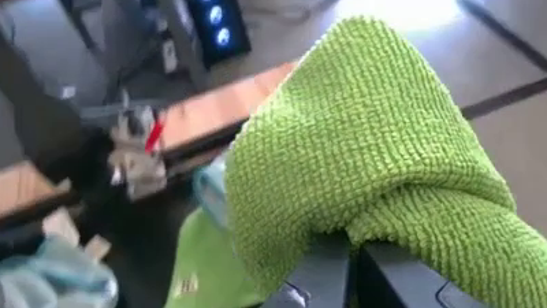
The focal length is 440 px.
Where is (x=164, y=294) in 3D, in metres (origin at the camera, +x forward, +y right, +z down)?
(0.523, -0.125, 0.164)

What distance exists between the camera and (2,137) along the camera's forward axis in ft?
6.72

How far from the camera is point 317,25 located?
8.537ft

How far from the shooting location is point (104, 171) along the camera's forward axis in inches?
23.45

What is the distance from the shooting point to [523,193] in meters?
1.51

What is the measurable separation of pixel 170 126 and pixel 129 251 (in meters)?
0.22

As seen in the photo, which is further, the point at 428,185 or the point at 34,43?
the point at 34,43

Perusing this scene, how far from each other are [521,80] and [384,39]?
211.3cm

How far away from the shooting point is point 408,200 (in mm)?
96

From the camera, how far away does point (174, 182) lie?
62.4 centimetres

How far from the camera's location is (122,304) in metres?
0.53

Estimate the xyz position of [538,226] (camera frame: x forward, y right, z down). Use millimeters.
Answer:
(1407, 895, 244)

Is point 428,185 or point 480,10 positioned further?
point 480,10

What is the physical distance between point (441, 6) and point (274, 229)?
267.7cm

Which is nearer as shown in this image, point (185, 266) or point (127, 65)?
point (185, 266)

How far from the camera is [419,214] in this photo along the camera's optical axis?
9.4 cm

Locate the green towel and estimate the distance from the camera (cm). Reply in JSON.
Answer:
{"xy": [364, 225], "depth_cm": 9.4}

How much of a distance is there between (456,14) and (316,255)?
8.573ft
